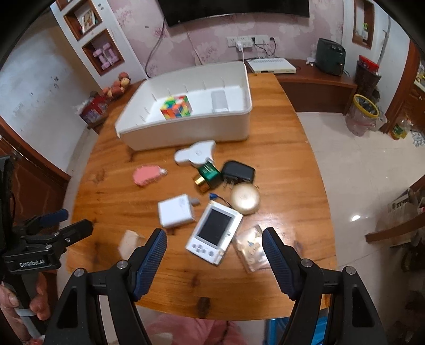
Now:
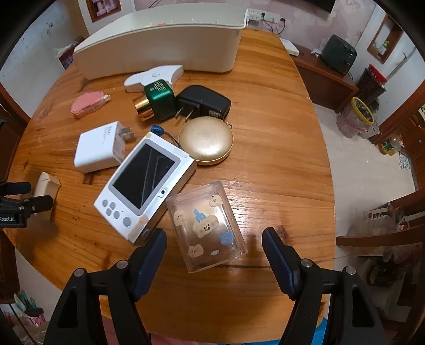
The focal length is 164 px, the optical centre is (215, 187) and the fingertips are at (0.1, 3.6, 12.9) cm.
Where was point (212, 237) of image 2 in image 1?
[258, 253]
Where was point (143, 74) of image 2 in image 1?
[187, 151]
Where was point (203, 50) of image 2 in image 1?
[226, 129]
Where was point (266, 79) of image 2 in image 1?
[274, 136]
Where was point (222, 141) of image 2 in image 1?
[255, 199]
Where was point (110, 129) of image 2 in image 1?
[183, 201]
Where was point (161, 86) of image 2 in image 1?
[210, 168]
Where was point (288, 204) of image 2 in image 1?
[299, 227]
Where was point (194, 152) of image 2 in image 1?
[241, 209]
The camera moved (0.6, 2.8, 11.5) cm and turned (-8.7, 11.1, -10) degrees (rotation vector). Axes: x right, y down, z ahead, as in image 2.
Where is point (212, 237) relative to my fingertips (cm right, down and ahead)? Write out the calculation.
In image 1: (258, 253)
Lens distortion: small
Without the rotation = (258, 253) rotated by (8.7, -11.1, 10) degrees = (215, 228)
Parallax in y = 228 - 237 = -9 px, too small to triangulate
Depth ≈ 11.0 cm
Right of the camera ≈ -0.1 cm
Down from the camera ≈ 3.5 cm
From the fingertips = (right, down, depth) - fingertips = (-0.1, 3.5, 11.0) - (0.1, 3.6, 12.9) = (-0.2, -0.1, -1.9) cm
Between the fingers? yes
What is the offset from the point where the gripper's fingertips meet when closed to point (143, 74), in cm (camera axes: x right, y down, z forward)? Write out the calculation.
In image 1: (187, 151)
Lens distortion: too large to triangulate
Depth ≈ 17.5 cm
Right of the camera ≈ -10.2 cm
Down from the camera ≈ -16.1 cm
From the fingertips = (right, down, depth) - fingertips = (-10.2, -16.1, 17.5) - (0.1, 3.6, 12.9) = (-10.3, -19.7, 4.6) cm
Between the fingers? no
